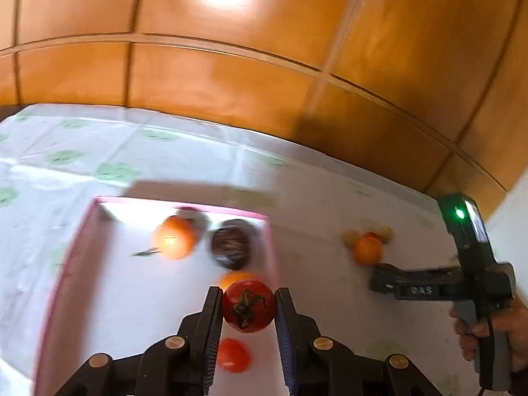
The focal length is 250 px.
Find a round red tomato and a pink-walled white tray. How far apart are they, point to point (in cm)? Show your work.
Round red tomato: at (248, 305), depth ≈ 10.7 cm
Pink-walled white tray: at (60, 291), depth ≈ 16.0 cm
Difference across the image ≈ 15.4 cm
Depth difference = 16.0 - 10.7 = 5.3 cm
Straight-line distance = √(difference across the image² + depth difference²) = √(15.4² + 5.3²) = 16.3 cm
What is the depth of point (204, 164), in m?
0.359
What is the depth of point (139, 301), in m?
0.199
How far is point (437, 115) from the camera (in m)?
0.404
